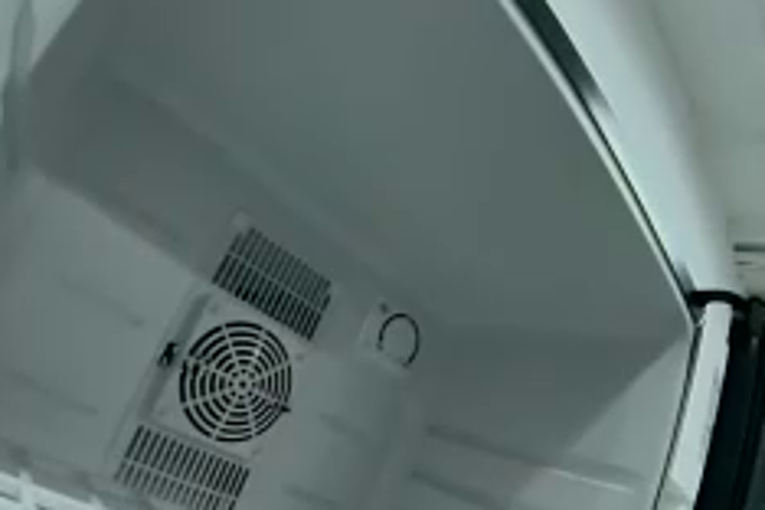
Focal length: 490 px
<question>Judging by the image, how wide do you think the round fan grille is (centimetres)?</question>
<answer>I'd put it at 8 cm.</answer>
